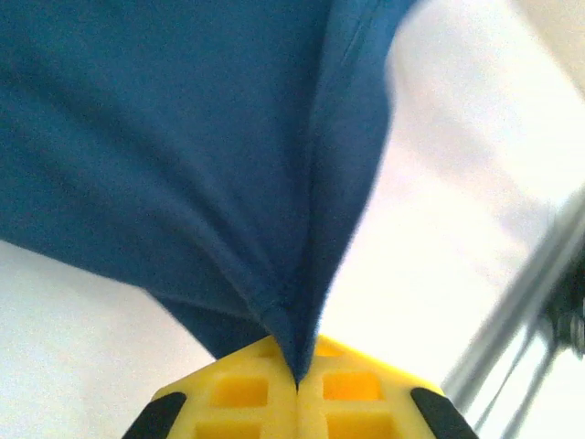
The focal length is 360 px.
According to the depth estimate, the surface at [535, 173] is 42 cm from the camera.
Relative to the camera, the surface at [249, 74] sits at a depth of 27 cm.
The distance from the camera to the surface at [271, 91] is 27 cm.
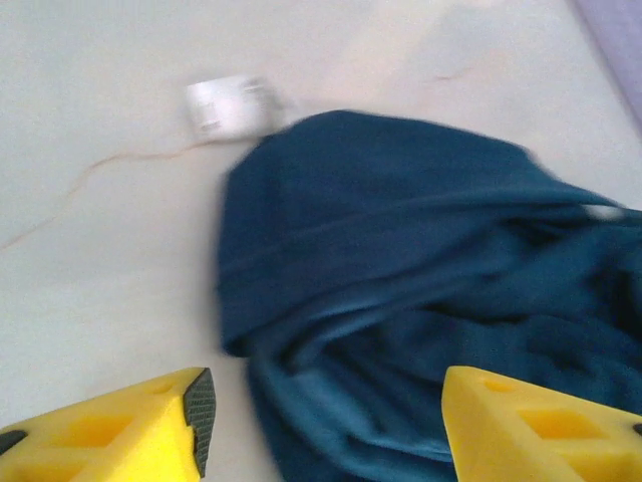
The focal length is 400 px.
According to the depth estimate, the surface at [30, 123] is 18 cm from the camera.
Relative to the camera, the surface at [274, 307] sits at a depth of 16 cm.
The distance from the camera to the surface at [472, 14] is 36 cm.
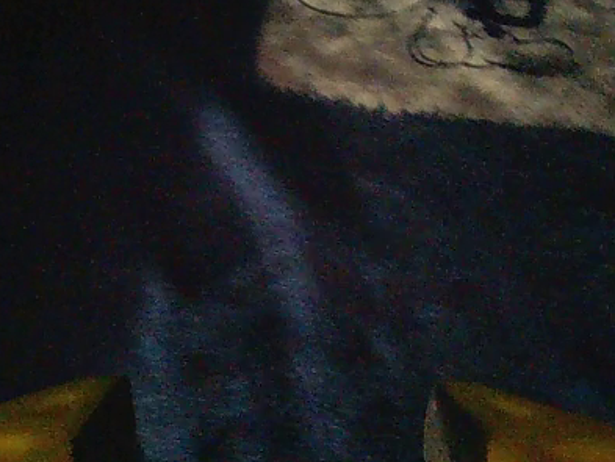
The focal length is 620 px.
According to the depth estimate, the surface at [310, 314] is 15 cm from the camera.
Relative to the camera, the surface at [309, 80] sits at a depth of 19 cm.
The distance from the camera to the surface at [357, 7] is 20 cm.
